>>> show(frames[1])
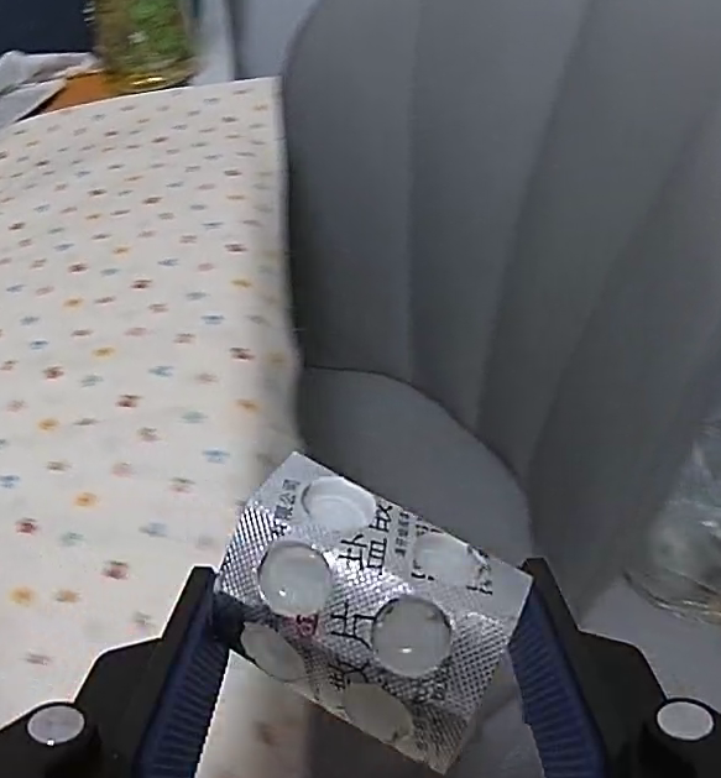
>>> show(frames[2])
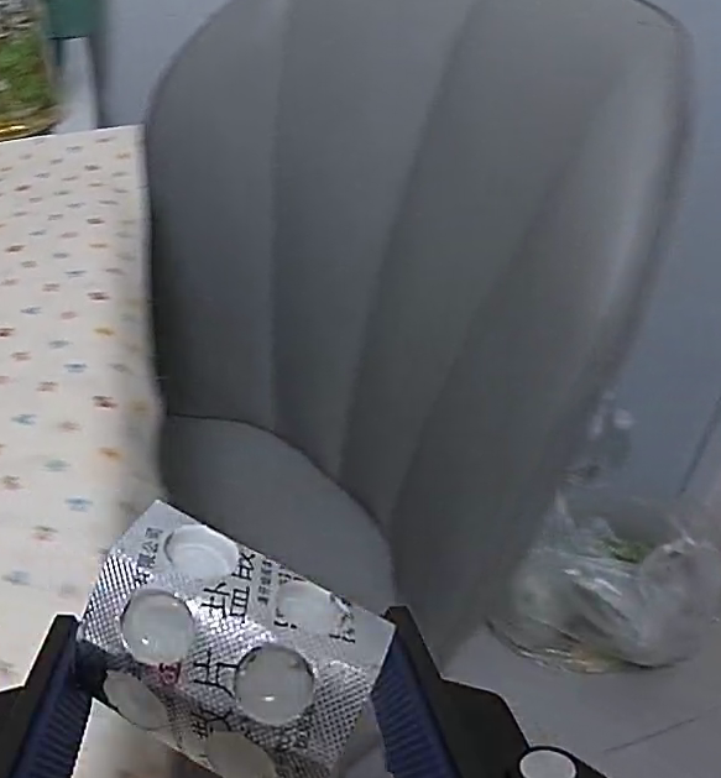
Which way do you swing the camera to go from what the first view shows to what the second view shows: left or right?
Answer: Right
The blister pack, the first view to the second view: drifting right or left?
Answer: Left
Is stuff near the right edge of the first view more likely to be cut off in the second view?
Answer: No
